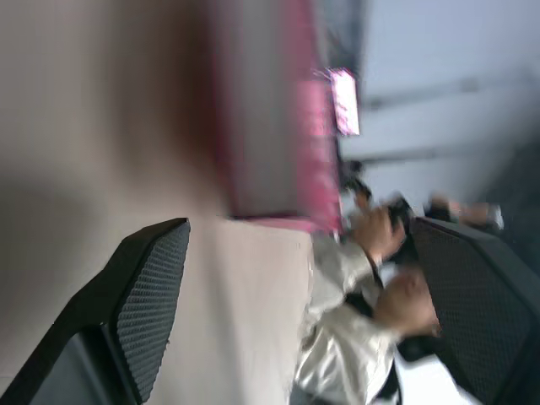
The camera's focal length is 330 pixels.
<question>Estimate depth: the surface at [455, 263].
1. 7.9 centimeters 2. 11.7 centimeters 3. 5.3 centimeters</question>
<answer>1</answer>
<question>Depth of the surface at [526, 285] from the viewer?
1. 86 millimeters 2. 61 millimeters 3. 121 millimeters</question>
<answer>2</answer>
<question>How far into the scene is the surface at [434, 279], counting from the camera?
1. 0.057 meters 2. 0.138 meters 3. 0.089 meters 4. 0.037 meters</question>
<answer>3</answer>
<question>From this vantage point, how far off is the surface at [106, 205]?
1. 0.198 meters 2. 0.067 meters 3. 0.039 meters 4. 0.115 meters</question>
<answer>4</answer>
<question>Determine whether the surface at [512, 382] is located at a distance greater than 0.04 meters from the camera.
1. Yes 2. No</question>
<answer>1</answer>
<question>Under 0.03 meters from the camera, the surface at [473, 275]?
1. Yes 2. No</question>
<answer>2</answer>
